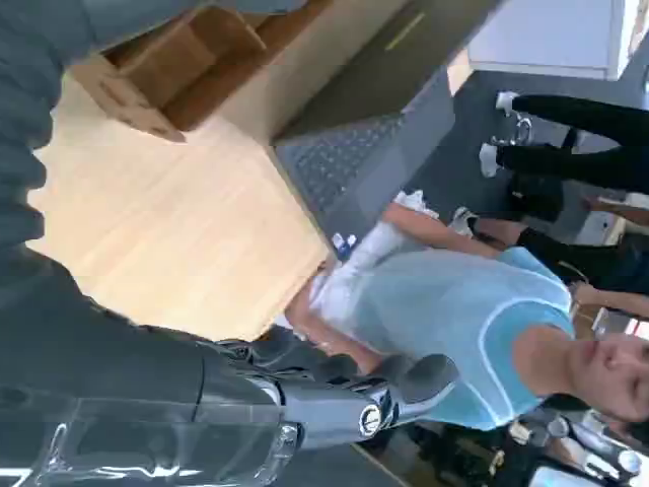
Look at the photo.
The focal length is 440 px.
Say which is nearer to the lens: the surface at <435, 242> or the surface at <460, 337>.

surface at <460, 337>

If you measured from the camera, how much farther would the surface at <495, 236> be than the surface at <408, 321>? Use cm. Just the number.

136.8

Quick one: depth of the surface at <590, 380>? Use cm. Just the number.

67.8

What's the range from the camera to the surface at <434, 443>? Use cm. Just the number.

196.8

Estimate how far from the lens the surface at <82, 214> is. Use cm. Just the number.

42.4

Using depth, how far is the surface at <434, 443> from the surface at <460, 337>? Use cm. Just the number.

138.2

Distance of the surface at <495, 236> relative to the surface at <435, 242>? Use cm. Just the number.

140.3

